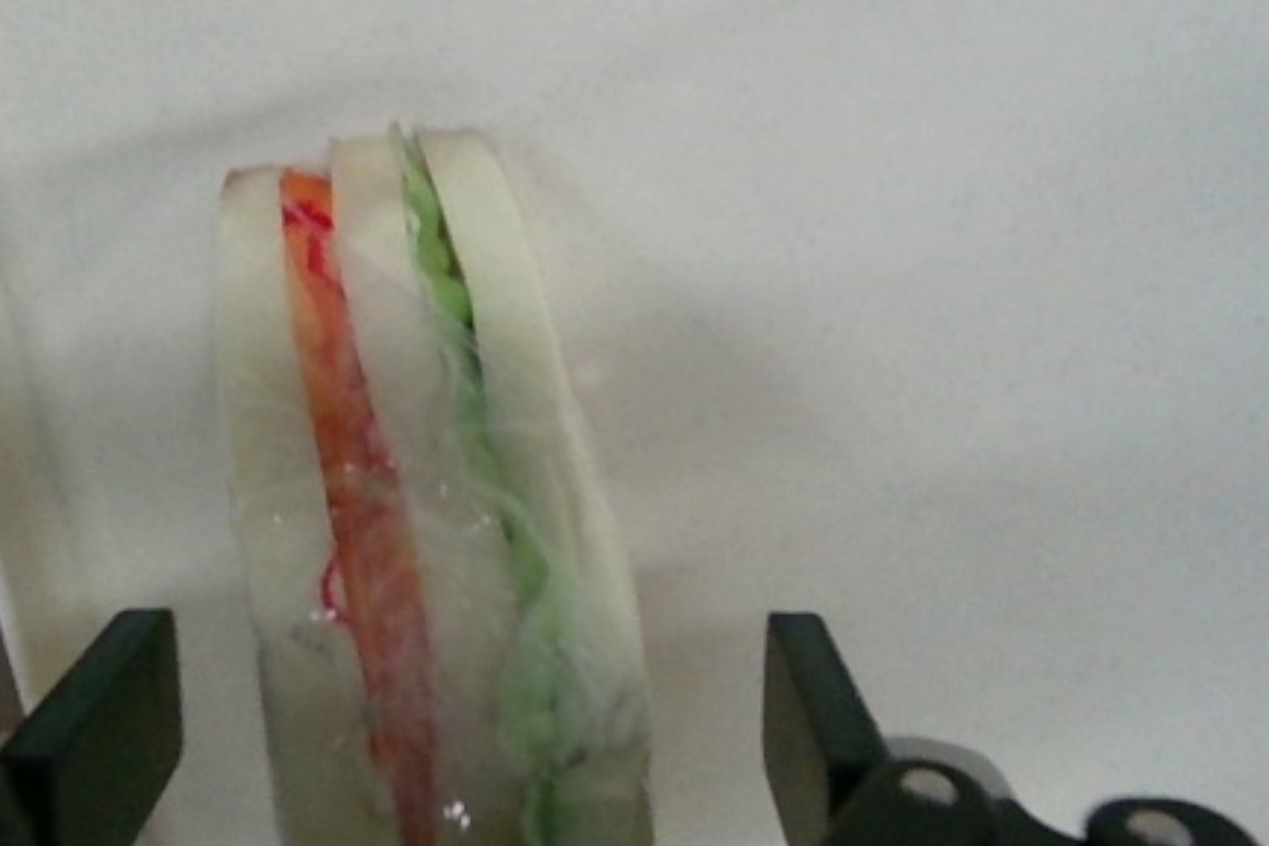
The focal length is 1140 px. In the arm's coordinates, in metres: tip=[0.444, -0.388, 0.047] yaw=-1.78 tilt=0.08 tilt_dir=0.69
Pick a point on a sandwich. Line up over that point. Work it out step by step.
Sandwich: pixel (427, 556)
Going straight down, the gripper lands at: (478, 641)
Offset right in the picture ≈ -0.004 m
Offset up in the picture ≈ 0.019 m
Picture right, in the arm's axes = (cos(yaw), sin(yaw)) = (cos(-1.78), sin(-1.78)) = (-0.208, -0.978)
Picture up, in the arm's axes = (-sin(yaw), cos(yaw)) = (0.978, -0.208)
Move = offset right × picture right + offset up × picture up = -0.004 × (-0.208, -0.978) + 0.019 × (0.978, -0.208) = (0.019, 0.000) m
Target = tip + move = (0.444, -0.388) + (0.019, 0.000) = (0.463, -0.388) m
Length of the move = √(0.019² + 0.000²) = 0.019 m
Lined up before moving (within 0.02 m)? 0.019 < 0.02, so yes
